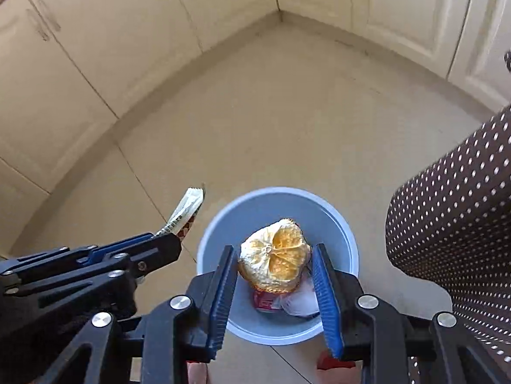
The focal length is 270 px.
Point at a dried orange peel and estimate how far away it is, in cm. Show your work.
Location: (273, 257)
Edge pixels: (243, 277), (307, 244)
Size in the image = sqrt((307 - 243)^2 + (277 - 244)^2) = 72 px
Actual size ≈ 3.3 cm
Distance = focal length * actual size / size in the image = 270 * 3.3 / 72 = 12.4 cm
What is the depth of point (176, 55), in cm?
89.4
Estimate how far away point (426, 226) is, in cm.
25.5
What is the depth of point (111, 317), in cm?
6.4
